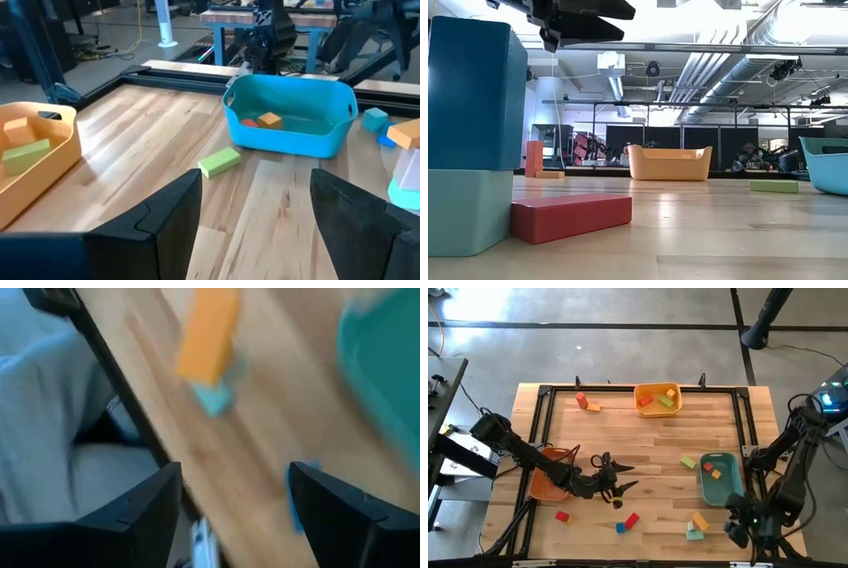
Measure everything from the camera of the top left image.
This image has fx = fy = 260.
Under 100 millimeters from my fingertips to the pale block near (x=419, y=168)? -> no
